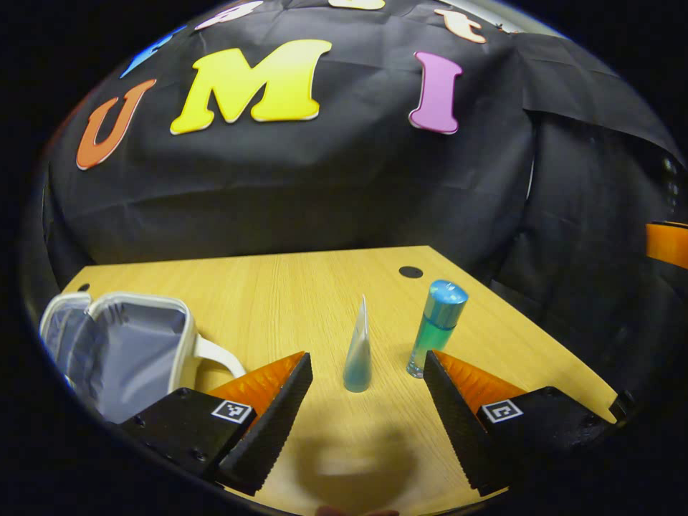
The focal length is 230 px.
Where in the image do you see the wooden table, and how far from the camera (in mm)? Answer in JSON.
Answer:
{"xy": [289, 287], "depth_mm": 401}

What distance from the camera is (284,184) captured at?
1.501 ft

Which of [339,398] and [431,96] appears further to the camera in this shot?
[431,96]

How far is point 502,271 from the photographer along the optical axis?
2.198 ft

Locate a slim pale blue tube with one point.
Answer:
[357,358]

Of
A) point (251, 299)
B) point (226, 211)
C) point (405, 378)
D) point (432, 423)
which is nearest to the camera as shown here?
point (432, 423)

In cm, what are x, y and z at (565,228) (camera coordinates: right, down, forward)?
(64.8, -10.6, 43.0)

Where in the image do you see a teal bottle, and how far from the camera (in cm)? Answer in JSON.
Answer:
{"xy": [437, 326], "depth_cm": 17.5}

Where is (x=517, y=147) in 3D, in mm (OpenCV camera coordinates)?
(553, -427, 502)

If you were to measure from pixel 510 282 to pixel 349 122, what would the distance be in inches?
29.59

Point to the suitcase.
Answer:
[124,351]

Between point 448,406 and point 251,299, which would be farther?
point 251,299

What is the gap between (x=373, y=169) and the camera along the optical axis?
485mm

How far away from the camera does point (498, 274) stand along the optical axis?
691mm

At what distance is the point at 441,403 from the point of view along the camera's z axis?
0.088 m

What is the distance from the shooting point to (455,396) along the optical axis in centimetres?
7.6

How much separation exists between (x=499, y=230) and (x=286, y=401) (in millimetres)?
813

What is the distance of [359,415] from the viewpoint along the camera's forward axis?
0.581 ft

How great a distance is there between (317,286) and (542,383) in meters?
0.409

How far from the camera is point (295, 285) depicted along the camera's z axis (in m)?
0.407

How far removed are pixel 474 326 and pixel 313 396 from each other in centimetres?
26.0
